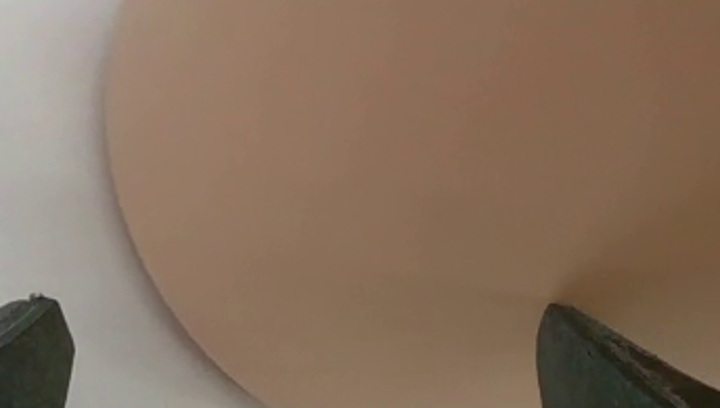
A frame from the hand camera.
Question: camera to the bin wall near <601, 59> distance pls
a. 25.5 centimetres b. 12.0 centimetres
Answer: b. 12.0 centimetres

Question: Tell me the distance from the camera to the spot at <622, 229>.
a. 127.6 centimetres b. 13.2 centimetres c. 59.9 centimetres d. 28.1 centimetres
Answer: b. 13.2 centimetres

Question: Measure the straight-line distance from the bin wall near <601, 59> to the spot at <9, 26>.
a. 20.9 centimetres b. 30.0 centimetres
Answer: a. 20.9 centimetres

